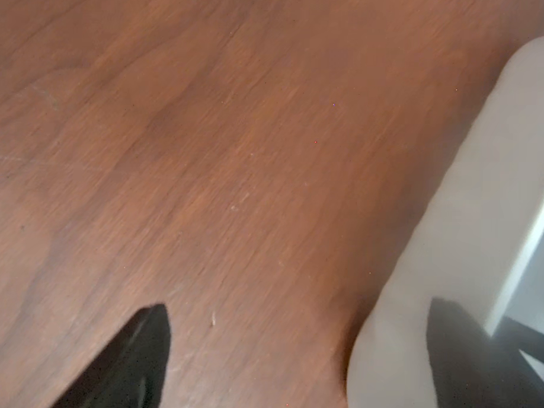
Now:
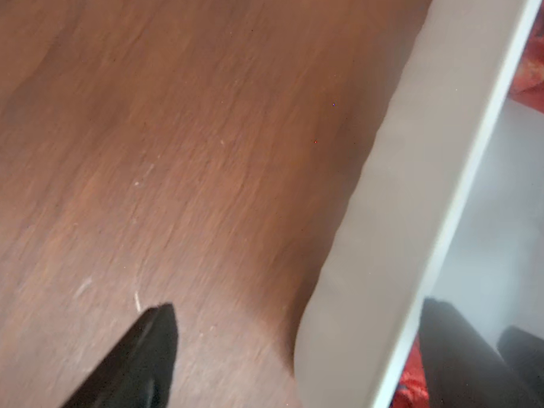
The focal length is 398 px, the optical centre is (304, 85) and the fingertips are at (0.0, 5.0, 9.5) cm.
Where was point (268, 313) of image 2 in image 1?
[317, 351]
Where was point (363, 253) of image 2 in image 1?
[403, 310]
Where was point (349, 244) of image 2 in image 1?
[392, 299]
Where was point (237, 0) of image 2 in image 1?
[337, 65]
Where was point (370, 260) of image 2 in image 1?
[407, 318]
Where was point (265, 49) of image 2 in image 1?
[352, 109]
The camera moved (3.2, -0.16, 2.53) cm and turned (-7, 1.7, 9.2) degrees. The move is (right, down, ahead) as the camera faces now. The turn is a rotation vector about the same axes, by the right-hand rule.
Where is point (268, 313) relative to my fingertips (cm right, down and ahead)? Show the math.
Same point in image 1: (317, 351)
Lens distortion: small
With the camera's turn undone = (317, 351) rotated by (7, -1.7, -9.2) degrees = (340, 281)
Parallax in x = 340 - 268 = 72 px
Pixels from centre = 340 - 304 = 36 px
Depth = (focal length * move right - pixels from centre * move ahead) / parallax = (398 * 3.2 - 36 * 2.53) / 72 = (1273.6 - 91.08) / 72 = 1182.52 / 72 = 16.4 cm
Right of the camera ~ -1.5 cm
Down from the camera ~ 8.8 cm
Offset = (right, down, depth) - fingertips = (-1.5, 8.8, 16.4) - (0.0, 5.0, 9.5) = (-1.5, 3.8, 6.9) cm
Would closing now pinch that exact spot? no
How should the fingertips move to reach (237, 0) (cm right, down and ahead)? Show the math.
Same point in image 1: (337, 65)
Lens distortion: small
With the camera's turn undone = (337, 65) rotated by (7, -1.7, -9.2) degrees = (318, 12)
Parallax in x = 318 - 237 = 81 px
Pixels from centre = 318 - 304 = 14 px
Depth = (focal length * move right - pixels from centre * move ahead) / parallax = (398 * 3.2 - 14 * 2.53) / 81 = (1273.6 - 35.42) / 81 = 1238.18 / 81 = 15.3 cm
Right of the camera ~ -2.5 cm
Down from the camera ~ -3.0 cm
Offset = (right, down, depth) - fingertips = (-2.5, -3.0, 15.3) - (0.0, 5.0, 9.5) = (-2.5, -8.0, 5.8) cm
Would closing now pinch that exact spot? no
